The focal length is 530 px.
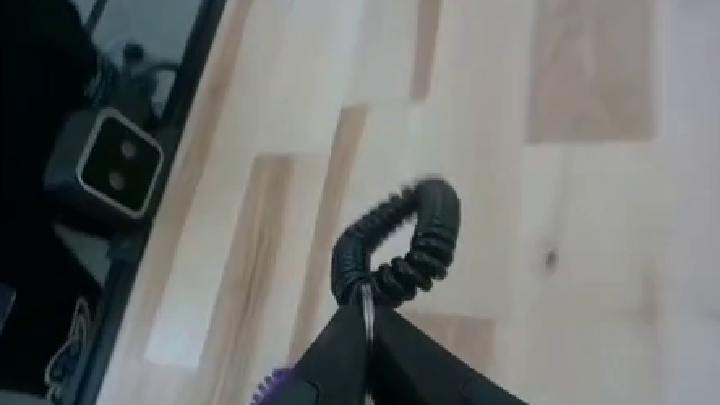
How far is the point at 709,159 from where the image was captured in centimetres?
19.7

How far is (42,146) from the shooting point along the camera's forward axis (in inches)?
10.59

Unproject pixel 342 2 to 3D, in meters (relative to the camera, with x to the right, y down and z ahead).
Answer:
(-0.010, -0.111, 0.300)

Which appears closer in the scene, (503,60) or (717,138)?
(717,138)

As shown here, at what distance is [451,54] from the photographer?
0.257 meters

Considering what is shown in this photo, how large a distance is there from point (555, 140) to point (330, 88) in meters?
0.114

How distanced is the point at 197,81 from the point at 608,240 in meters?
0.237

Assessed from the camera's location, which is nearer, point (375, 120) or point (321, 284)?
point (321, 284)

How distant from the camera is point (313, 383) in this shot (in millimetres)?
70

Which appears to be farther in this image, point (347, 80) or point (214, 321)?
point (347, 80)

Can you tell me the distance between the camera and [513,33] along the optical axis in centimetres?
25.1

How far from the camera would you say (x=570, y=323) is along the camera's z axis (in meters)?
0.186

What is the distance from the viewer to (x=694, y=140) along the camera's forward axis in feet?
0.660

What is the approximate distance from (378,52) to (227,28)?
10.9 centimetres

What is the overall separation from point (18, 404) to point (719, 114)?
33.9 cm

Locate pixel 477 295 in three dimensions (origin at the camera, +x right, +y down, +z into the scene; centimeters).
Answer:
(4.4, 3.6, 20.1)

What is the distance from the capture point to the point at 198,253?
25.5 cm
